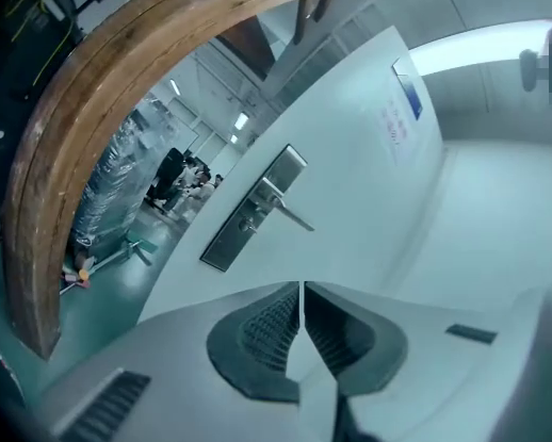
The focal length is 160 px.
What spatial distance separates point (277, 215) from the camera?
40.1cm

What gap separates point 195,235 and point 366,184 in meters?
0.52

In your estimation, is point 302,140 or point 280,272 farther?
point 280,272

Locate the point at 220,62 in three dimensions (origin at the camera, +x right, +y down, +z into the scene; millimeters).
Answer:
(-1008, -2491, 1841)

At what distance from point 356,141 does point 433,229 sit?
0.71 m

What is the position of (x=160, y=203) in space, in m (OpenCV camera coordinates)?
(-2.164, -0.265, 2.736)

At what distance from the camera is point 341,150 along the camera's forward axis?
15.95 inches

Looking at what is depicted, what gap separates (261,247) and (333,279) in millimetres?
310

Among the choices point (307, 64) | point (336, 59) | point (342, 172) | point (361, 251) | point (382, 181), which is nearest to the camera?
point (342, 172)

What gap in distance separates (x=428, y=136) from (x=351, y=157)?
25.96 inches

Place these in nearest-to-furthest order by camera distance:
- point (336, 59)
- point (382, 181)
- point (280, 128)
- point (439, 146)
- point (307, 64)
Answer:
1. point (280, 128)
2. point (382, 181)
3. point (439, 146)
4. point (336, 59)
5. point (307, 64)

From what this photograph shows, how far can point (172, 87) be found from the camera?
10.358ft

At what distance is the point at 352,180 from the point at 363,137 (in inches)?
5.77

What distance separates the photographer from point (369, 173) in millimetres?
467

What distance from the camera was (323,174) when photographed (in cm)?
40.8

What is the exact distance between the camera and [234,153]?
3.90 m

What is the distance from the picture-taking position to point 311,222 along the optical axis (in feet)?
1.45

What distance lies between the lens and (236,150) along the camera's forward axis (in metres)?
3.89

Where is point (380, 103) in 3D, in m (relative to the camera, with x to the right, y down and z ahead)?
(0.360, -0.408, 0.400)

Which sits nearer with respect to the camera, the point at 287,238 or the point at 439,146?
the point at 287,238

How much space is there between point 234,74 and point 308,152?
9.260 feet

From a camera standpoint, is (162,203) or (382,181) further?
(162,203)

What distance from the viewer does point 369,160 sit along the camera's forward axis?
0.45m
